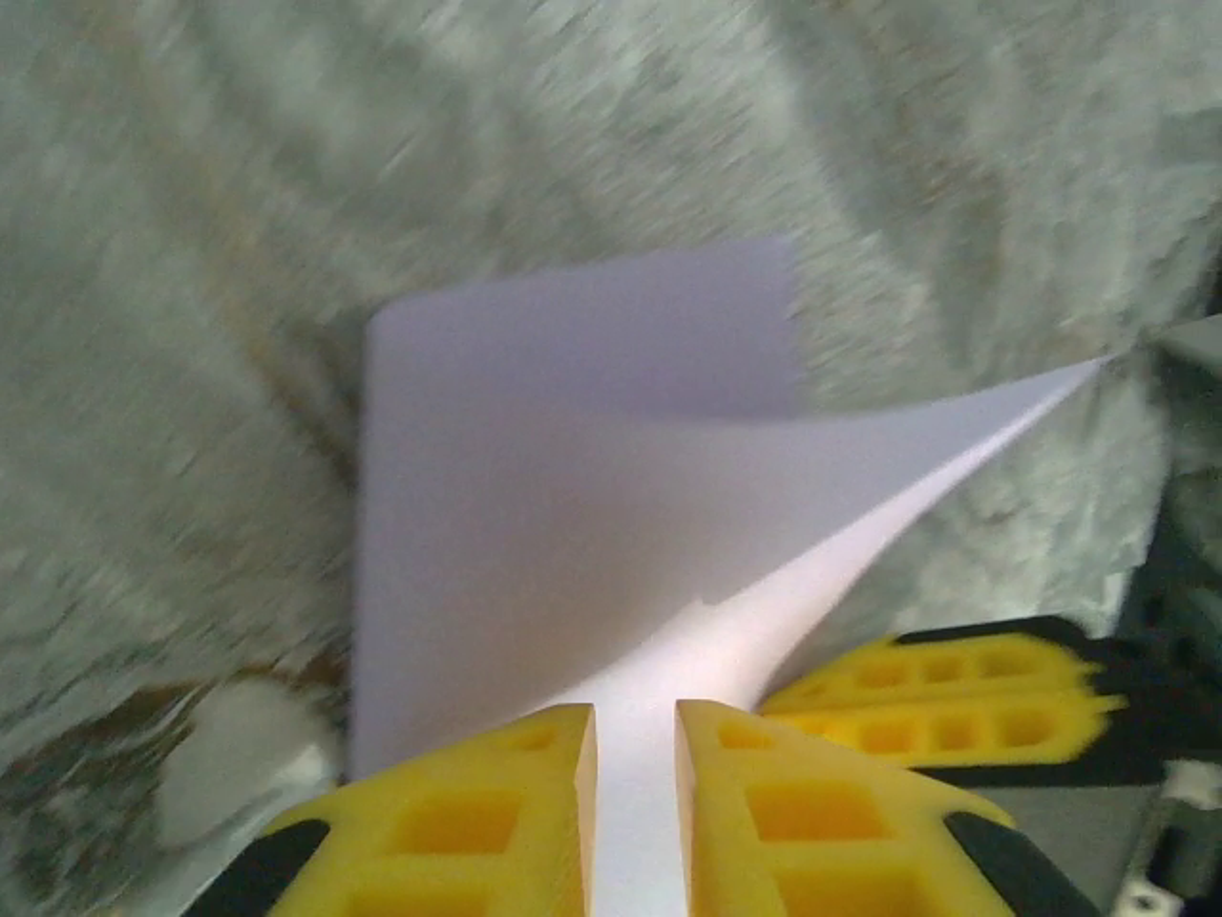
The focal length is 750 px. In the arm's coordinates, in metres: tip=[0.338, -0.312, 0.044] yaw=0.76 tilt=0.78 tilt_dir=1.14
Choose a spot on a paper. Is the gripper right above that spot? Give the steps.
Paper: at (613, 520)
Where the gripper would land: (512, 671)
Offset right in the picture ≈ 0.020 m
Offset up in the picture ≈ 0.020 m
Picture right, in the arm's axes = (cos(yaw), sin(yaw)) = (cos(0.76), sin(0.76)) = (0.725, 0.689)
Picture up, in the arm's axes = (-sin(yaw), cos(yaw)) = (-0.689, 0.725)
Move = offset right · picture right + offset up · picture up = 0.020 · (0.725, 0.689) + 0.020 · (-0.689, 0.725) = (0.001, 0.028) m
Target = tip + move = (0.338, -0.312) + (0.001, 0.028) = (0.339, -0.284) m
Distance to move = √(0.001² + 0.028²) = 0.028 m
Lined up (within 0.02 m)? 0.028 ≥ 0.02, so no
